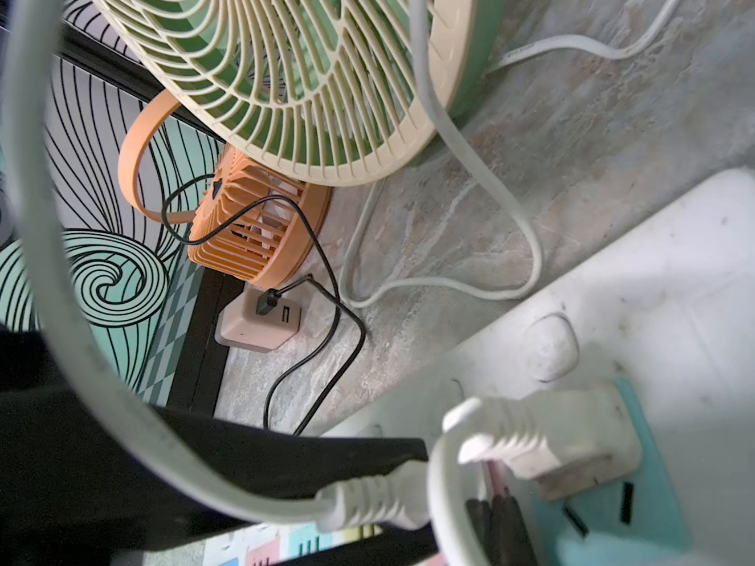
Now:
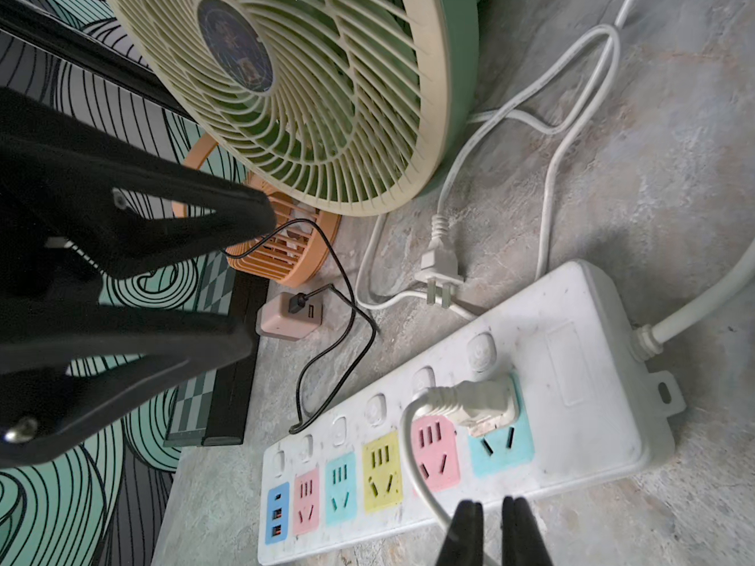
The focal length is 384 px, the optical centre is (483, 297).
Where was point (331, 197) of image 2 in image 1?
[311, 160]
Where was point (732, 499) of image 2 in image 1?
out of view
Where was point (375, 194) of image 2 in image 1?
[369, 149]
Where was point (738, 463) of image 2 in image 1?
out of view
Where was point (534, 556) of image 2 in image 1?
on the gripper
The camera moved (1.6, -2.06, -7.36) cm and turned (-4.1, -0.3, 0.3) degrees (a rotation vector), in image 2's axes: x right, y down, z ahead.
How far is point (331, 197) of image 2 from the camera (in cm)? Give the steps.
Match in image 1: (311, 160)
Lens distortion: small, but non-square pixels can throw off triangulation
Depth ≈ 29.0 cm
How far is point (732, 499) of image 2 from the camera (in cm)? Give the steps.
Match in image 1: out of view, so can't triangulate
Depth ≈ 13.7 cm
